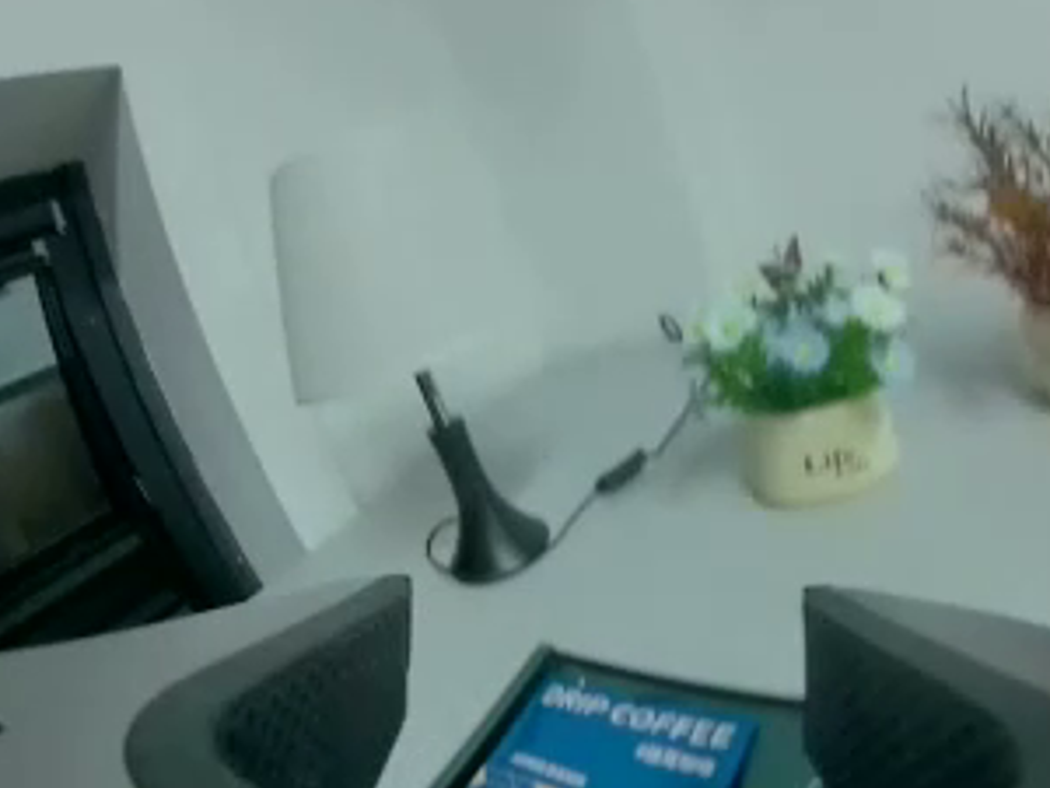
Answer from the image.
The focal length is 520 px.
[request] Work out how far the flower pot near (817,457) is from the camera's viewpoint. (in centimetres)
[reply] 36.7 centimetres
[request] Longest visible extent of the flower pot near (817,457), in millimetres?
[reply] 113 millimetres
